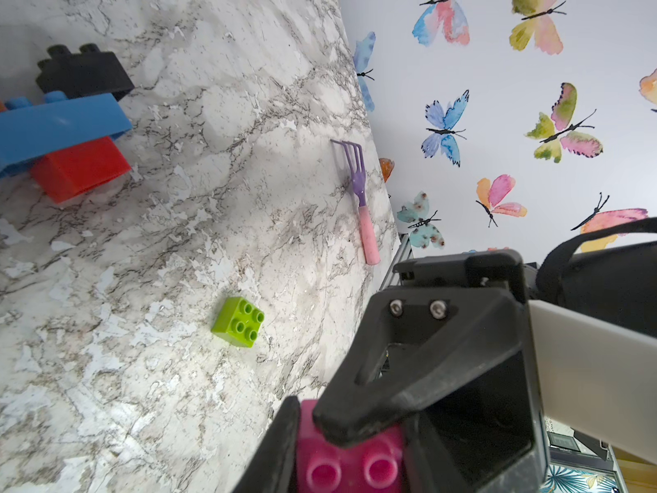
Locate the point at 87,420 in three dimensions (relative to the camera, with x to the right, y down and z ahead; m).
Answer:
(-0.141, 0.095, 0.169)

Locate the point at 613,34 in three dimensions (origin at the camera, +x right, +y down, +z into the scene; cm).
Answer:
(48.5, -33.8, 44.5)

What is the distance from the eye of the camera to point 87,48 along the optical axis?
6.57 inches

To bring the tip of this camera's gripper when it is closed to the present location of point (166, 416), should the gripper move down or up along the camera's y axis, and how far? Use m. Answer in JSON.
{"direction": "down", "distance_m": 0.062}

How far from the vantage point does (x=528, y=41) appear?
49.9 cm

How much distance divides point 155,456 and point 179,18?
32.3cm

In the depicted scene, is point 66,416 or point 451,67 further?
point 451,67

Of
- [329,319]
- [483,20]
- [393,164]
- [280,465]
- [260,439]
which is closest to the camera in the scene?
[280,465]

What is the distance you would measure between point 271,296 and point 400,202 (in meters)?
0.526

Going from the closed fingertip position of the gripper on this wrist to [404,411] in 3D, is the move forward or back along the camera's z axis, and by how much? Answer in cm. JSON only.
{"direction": "back", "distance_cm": 2.0}

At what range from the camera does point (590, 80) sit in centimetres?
48.2

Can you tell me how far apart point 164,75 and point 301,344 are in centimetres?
28.0

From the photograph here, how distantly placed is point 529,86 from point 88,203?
2.295 feet

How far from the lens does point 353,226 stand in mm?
492

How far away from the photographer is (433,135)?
0.638 meters

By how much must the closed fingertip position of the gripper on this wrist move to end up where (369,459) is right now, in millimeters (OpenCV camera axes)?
(4, -3, -28)

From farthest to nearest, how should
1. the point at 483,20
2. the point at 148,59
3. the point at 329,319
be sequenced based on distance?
the point at 483,20
the point at 329,319
the point at 148,59

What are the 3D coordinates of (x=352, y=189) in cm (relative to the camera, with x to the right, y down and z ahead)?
(4.4, -9.6, 49.7)

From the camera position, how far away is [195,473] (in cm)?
21.6

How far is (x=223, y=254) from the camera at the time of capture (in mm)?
260

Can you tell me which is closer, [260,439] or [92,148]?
[92,148]

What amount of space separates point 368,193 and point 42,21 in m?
0.461

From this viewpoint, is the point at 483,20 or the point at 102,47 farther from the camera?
the point at 483,20

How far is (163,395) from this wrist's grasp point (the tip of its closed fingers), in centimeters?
17.2

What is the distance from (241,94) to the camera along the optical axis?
29.9cm

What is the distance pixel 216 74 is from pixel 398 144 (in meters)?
0.498

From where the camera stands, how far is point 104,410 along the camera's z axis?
176mm
